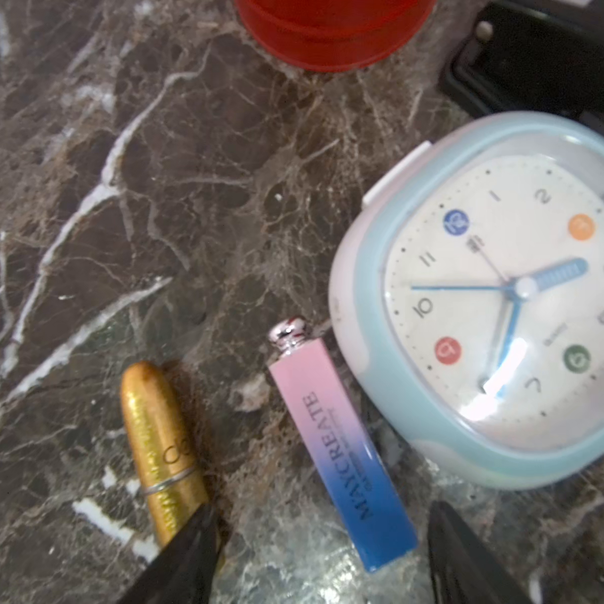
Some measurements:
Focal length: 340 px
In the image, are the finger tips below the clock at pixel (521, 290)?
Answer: yes
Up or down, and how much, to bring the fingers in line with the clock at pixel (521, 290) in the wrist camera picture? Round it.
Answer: up 5 centimeters
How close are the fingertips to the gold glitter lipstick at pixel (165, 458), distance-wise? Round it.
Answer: 6 centimeters
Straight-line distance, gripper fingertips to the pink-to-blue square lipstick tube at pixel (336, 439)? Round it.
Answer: 2 centimeters
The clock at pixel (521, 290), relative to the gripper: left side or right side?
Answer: right
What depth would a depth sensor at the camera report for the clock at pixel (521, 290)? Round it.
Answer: 10 centimeters
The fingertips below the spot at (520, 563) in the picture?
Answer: no
